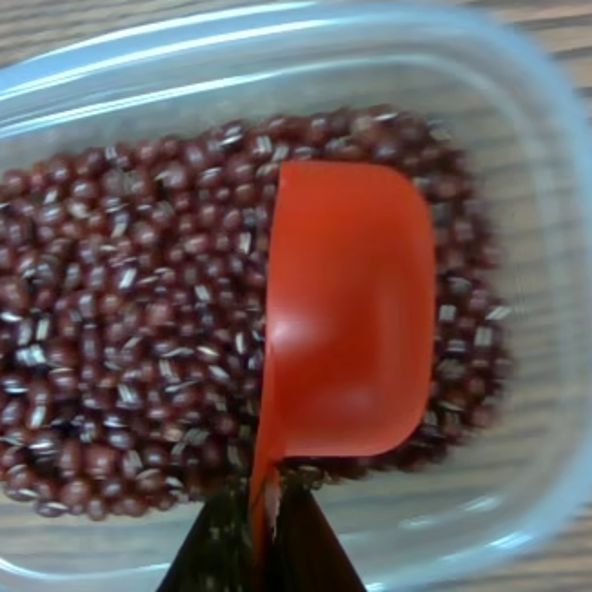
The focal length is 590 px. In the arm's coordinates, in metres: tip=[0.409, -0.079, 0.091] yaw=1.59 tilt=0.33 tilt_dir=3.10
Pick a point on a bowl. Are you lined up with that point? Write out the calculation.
Bowl: pixel (13, 569)
Going straight down, the gripper lands at: (271, 376)
Error right in the image ~ -0.086 m
Error up in the image ~ -0.066 m
Image right, in the arm's axes = (cos(yaw), sin(yaw)) = (cos(1.59), sin(1.59)) = (-0.019, 1.000)
Image up, in the arm's axes = (-sin(yaw), cos(yaw)) = (-1.000, -0.019)
Move = error right * image right + error up * image up = -0.086 * (-0.019, 1.000) + (-0.066) * (-1.000, -0.019) = (0.068, -0.085) m
Goal = tip + move = (0.409, -0.079) + (0.068, -0.085) = (0.477, -0.164) m
Length of the move = sqrt(0.068**2 + (-0.085)**2) = 0.109 m
Lined up (within 0.02 m)? 0.109 >= 0.02, so no
